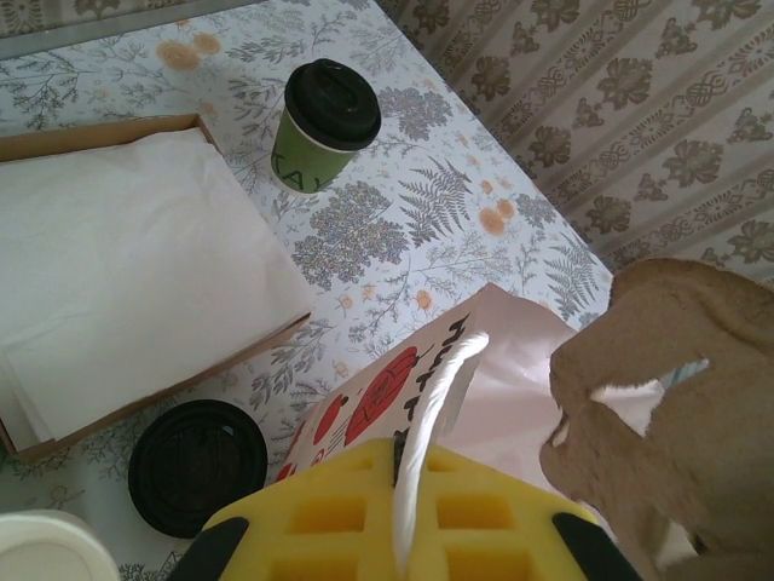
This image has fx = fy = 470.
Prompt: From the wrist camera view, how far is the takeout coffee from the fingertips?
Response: 35 centimetres

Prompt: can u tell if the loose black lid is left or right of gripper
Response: left

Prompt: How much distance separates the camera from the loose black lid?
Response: 33 centimetres

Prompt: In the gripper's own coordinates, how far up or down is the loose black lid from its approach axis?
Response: down by 19 centimetres

